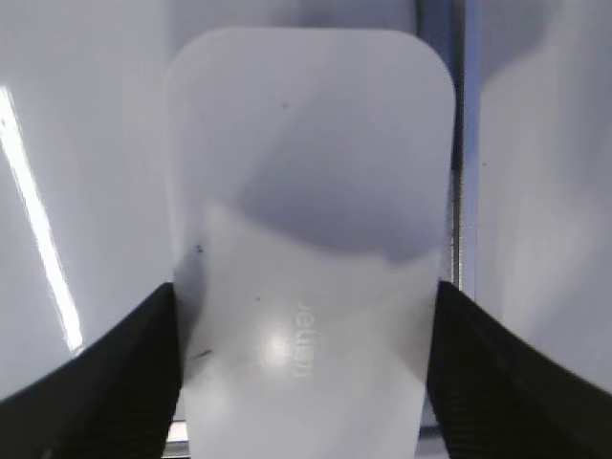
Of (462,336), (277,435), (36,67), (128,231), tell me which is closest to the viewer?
(462,336)

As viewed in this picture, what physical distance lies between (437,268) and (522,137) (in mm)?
76

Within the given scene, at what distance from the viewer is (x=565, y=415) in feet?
0.214

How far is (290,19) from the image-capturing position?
142mm

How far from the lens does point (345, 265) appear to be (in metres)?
0.108

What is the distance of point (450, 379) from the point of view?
0.099m

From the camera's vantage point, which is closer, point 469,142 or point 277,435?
point 277,435

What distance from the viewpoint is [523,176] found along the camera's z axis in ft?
0.544

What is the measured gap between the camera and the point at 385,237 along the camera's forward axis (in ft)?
0.349

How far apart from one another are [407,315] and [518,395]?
0.043 m

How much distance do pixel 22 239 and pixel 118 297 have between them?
0.129ft

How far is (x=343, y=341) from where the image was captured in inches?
4.52

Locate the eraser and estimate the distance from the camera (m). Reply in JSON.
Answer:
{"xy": [306, 220], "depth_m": 0.104}

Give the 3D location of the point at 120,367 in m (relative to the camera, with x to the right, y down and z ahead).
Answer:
(-0.032, 0.026, 0.080)

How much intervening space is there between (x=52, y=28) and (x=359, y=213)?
4.49 inches

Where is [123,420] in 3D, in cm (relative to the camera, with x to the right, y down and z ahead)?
(-3.1, 3.5, 7.9)

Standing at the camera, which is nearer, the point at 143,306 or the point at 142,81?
the point at 143,306

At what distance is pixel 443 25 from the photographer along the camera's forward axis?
0.141 meters
